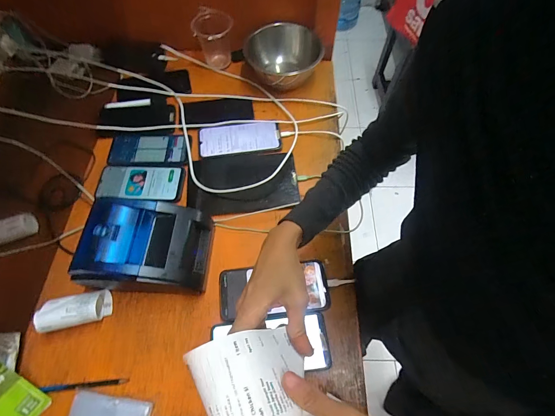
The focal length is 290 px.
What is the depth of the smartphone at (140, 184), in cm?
55.7
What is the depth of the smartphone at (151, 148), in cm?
59.4
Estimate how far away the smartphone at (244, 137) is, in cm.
60.4
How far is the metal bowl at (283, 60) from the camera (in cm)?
66.0
